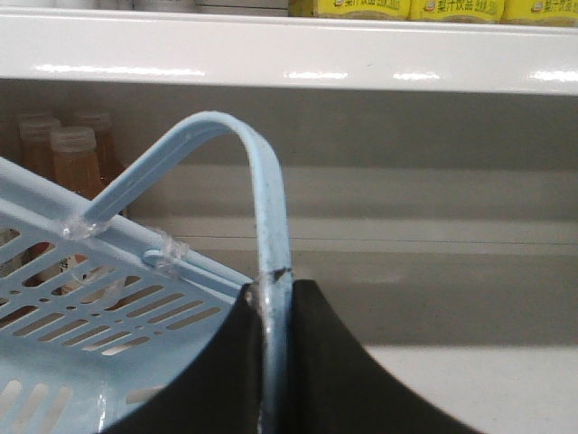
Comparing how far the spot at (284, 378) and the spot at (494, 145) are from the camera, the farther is the spot at (494, 145).
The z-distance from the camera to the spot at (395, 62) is 21.1 centimetres.
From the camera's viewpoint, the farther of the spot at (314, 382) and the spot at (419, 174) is the spot at (419, 174).
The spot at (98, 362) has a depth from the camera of 32.1 centimetres.
